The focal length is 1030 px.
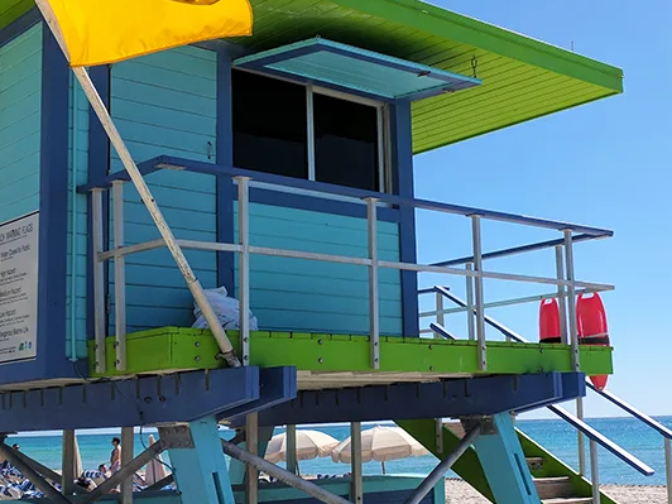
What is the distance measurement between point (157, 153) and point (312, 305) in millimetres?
1839

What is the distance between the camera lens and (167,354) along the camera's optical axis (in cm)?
664

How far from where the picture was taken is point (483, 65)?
9.63 m

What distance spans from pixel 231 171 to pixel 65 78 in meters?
1.60

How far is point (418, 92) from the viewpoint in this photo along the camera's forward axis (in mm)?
9534

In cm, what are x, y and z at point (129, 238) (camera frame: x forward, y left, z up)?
(788, 157, 10)

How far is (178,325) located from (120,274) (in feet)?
3.97

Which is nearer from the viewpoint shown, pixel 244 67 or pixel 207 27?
pixel 207 27

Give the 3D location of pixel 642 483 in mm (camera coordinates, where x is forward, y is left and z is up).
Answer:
(54671, -16624, -12536)

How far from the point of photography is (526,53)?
31.2ft

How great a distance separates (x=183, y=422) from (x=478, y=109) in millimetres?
5162

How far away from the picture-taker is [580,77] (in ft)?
32.8

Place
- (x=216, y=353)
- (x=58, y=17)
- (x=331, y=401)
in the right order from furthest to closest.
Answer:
(x=331, y=401)
(x=216, y=353)
(x=58, y=17)

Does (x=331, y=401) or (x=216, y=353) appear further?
(x=331, y=401)

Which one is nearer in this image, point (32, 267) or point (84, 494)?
point (32, 267)

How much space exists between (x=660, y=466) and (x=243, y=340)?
67.4 meters

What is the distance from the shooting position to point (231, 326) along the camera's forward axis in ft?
24.0

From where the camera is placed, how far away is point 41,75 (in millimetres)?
8019

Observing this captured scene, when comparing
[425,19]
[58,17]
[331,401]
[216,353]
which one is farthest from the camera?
[331,401]

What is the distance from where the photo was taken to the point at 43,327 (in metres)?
7.46

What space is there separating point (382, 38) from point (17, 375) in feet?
13.6

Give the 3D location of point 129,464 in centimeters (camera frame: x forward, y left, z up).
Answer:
(893, 180, -185)

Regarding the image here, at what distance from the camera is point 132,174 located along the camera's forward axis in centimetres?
616
